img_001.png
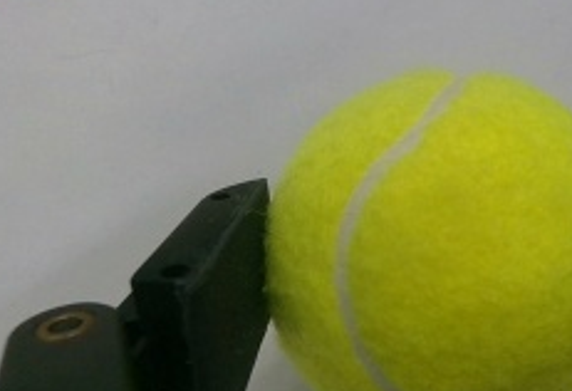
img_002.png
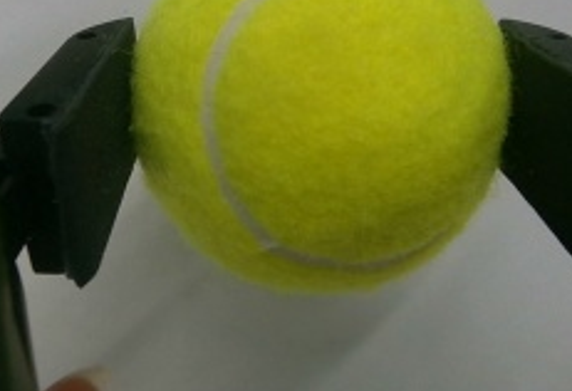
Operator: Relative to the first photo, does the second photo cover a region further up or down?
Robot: down
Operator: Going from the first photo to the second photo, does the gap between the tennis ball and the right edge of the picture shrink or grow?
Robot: grow
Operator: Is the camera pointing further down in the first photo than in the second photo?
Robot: no
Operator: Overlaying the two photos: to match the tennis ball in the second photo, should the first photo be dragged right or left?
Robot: left
